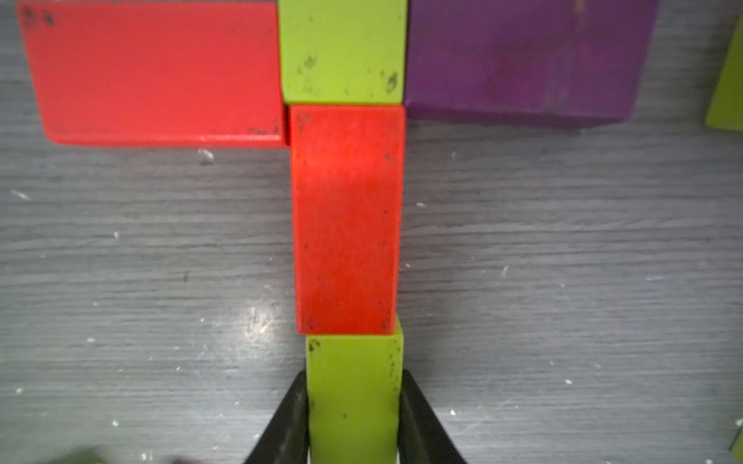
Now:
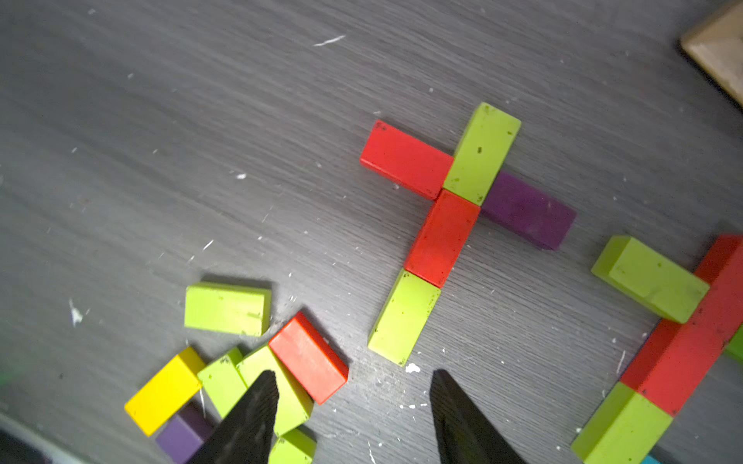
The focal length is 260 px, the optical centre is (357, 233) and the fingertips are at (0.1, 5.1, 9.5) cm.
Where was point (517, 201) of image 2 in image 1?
[491, 36]
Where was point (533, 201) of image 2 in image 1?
[532, 18]
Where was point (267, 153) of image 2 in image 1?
out of view
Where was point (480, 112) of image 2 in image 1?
out of view
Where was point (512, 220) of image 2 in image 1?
[496, 96]
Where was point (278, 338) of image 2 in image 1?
out of view
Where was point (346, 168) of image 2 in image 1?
[80, 170]
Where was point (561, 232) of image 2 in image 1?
[631, 65]
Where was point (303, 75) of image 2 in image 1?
out of view
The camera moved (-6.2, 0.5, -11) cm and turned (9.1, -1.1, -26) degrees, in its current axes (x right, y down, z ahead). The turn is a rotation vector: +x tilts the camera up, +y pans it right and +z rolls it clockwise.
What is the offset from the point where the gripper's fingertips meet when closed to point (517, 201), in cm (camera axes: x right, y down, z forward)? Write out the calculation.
In image 1: (491, 36)
Lens distortion: small
With the camera's turn undone = (491, 36) rotated by (-9.1, 1.1, 26) degrees = (546, 163)
Shift in y = 163 − 201 = -38 px
Pixels from centre = 163 − 233 = -70 px
Depth = (focal length × move down − pixels from centre × move ahead) / shift = (260 × 0.5 − (-70) × (-11)) / (-38) = (130 − 770) / (-38) = -640 / (-38) = 16.8 cm
Right of the camera = (x − centre x) × depth / focal length = (517 − 357) × 16.8 / 260 = 10.3 cm
Down from the camera = (y − centre y) × depth / focal length = (201 − 233) × 16.8 / 260 = -2.1 cm
From the fingertips = (right, down, depth) − fingertips = (10.3, -2.1, 16.8) − (0.1, 5.1, 9.5) = (10.2, -7.2, 7.3) cm
Is that point where the fingertips would close? no
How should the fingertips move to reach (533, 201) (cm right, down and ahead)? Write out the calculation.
In image 1: (532, 18)
Lens distortion: small
With the camera's turn undone = (532, 18) rotated by (-9.1, 1.1, 26) degrees = (587, 164)
Shift in x = 587 − 533 = 54 px
Pixels from centre = 587 − 357 = 230 px
Depth = (focal length × move right − pixels from centre × move ahead) / shift = (260 × (-6.2) − 230 × (-11)) / 54 = (-1612 − (-2530)) / 54 = 918 / 54 = 17.0 cm
Right of the camera = (x − centre x) × depth / focal length = (533 − 357) × 17.0 / 260 = 11.5 cm
Down from the camera = (y − centre y) × depth / focal length = (201 − 233) × 17.0 / 260 = -2.1 cm
From the fingertips = (right, down, depth) − fingertips = (11.5, -2.1, 17.0) − (0.1, 5.1, 9.5) = (11.4, -7.2, 7.5) cm
Is that point where the fingertips would close? no
